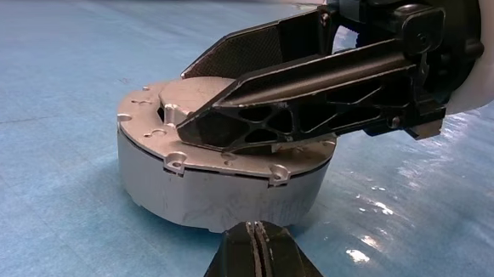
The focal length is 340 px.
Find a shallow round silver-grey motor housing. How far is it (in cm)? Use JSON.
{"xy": [196, 187], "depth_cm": 11.5}
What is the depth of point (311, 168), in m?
0.117
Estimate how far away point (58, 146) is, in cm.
17.7
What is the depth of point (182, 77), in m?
0.159
